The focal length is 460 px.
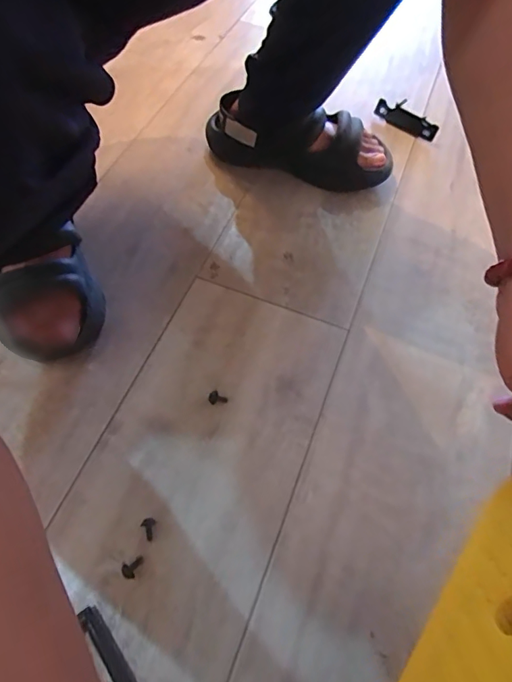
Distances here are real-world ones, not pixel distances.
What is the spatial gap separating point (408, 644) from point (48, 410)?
1.340ft

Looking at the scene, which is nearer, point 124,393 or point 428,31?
point 124,393

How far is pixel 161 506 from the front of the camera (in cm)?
43.6

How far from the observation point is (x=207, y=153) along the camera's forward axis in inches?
27.04

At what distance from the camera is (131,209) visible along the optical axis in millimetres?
621

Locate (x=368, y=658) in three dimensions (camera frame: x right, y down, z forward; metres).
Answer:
(0.095, 0.268, 0.384)

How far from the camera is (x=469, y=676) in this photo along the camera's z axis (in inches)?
6.92

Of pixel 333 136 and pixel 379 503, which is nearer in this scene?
pixel 379 503

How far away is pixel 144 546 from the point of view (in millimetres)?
416

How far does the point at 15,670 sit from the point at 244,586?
0.25 meters

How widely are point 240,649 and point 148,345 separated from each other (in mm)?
312

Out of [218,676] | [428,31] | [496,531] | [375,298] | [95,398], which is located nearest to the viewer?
[496,531]

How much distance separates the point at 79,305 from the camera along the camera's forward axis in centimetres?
50.2

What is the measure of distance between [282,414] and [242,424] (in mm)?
45

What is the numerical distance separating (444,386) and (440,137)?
446 mm

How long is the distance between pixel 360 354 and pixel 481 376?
143 mm

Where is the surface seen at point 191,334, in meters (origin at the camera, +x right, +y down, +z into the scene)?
(-0.076, -0.008, 0.536)

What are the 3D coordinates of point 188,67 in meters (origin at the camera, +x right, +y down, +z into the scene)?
(-0.120, -0.487, 0.809)

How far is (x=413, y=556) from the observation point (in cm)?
42.2

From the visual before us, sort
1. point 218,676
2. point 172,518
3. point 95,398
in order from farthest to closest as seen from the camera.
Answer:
point 95,398 > point 172,518 > point 218,676

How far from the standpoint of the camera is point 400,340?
0.54 metres

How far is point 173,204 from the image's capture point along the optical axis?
2.085 ft

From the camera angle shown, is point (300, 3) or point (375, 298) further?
point (375, 298)
